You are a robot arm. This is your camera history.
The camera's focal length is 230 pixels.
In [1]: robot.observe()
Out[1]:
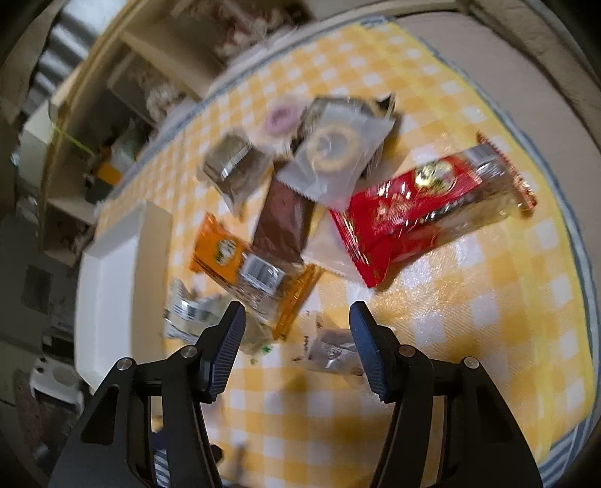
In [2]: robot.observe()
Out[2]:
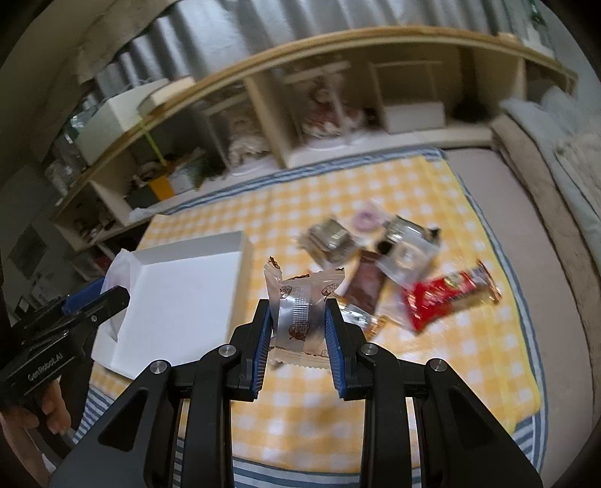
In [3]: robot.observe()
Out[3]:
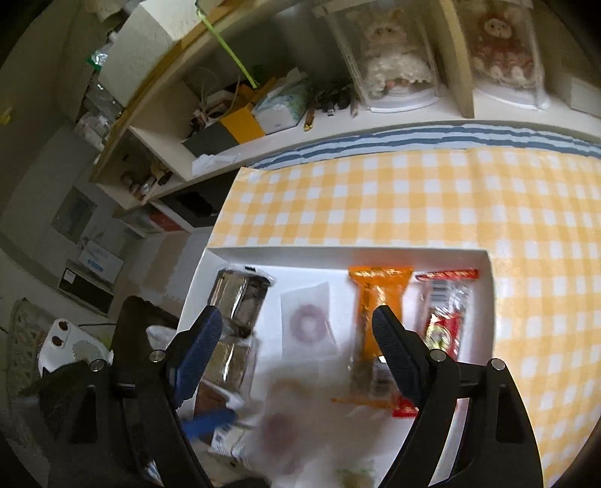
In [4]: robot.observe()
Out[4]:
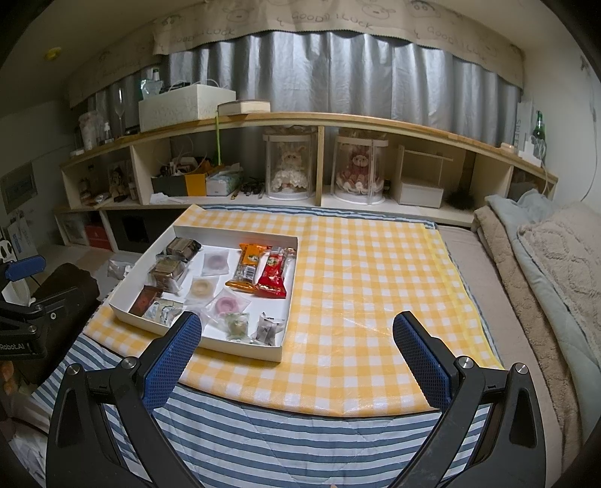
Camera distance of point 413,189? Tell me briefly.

The depth of point 413,189 is 68.6 cm.

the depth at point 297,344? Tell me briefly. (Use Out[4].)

Point 297,344 appears at a camera distance of 33.8 cm.

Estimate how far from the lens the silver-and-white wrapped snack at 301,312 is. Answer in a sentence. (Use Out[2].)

Looking through the camera, the silver-and-white wrapped snack at 301,312 is about 11.3 cm away.

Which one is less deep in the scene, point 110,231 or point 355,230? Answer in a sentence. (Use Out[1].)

Looking at point 110,231 and point 355,230, the camera sits closer to point 355,230.

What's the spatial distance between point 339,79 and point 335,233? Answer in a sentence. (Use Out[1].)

The actual distance between point 339,79 and point 335,233 is close to 18.6 cm.

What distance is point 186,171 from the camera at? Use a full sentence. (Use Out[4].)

The distance from the camera to point 186,171 comes out to 79.6 cm.

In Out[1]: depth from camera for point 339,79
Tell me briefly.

The scene depth at point 339,79 is 20.9 cm.

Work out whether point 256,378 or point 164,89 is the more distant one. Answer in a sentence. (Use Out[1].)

Looking at point 256,378 and point 164,89, the one further back is point 164,89.

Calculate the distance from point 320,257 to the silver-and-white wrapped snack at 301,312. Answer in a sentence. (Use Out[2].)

Measured in 3D, the distance from point 320,257 to the silver-and-white wrapped snack at 301,312 is 22.7 cm.

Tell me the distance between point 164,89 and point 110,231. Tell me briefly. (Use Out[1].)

The Euclidean distance from point 164,89 to point 110,231 measures 32.7 cm.

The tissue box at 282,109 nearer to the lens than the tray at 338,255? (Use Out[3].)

no

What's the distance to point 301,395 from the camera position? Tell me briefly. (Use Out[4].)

The distance between the lens and point 301,395 is 25.7 cm.

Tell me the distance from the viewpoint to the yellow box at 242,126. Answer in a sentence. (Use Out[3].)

In camera coordinates, the yellow box at 242,126 has a depth of 46.9 cm.

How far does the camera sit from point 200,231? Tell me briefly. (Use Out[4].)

Point 200,231 lies at roughly 50.6 cm from the camera.

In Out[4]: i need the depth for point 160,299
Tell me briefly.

Measured from the camera, point 160,299 is 35.5 cm away.

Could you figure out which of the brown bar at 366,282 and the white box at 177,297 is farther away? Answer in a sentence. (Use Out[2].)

For the brown bar at 366,282 versus the white box at 177,297, the deeper object is the white box.

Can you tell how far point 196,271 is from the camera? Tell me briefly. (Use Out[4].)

Looking through the camera, point 196,271 is about 45.0 cm away.

